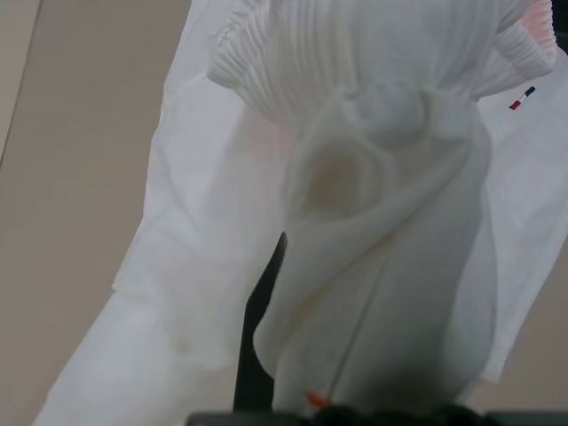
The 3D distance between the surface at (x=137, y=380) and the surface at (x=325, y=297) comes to 136 mm.
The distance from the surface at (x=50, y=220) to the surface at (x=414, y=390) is 272 mm.
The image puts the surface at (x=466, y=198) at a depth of 70 mm.
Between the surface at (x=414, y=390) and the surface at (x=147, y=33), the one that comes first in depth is the surface at (x=414, y=390).
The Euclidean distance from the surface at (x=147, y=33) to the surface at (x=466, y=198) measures 330 mm.
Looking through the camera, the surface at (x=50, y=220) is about 251 mm away.
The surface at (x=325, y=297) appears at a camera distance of 71 mm.
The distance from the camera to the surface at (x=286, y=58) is 97 mm.
